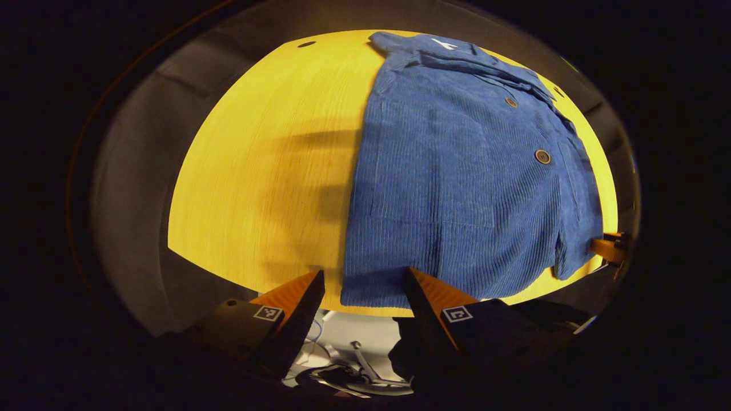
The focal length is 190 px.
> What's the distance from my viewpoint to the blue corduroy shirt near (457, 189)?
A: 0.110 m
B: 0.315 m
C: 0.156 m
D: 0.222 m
C
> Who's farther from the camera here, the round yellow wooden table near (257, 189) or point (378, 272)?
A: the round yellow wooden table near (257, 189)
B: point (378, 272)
A
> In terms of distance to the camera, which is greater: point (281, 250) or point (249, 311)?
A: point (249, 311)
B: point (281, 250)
B
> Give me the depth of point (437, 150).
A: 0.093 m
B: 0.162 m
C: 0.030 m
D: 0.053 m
B
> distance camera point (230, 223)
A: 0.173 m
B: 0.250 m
A
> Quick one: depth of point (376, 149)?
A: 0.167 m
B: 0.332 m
A
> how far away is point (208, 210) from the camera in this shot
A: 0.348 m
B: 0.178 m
B
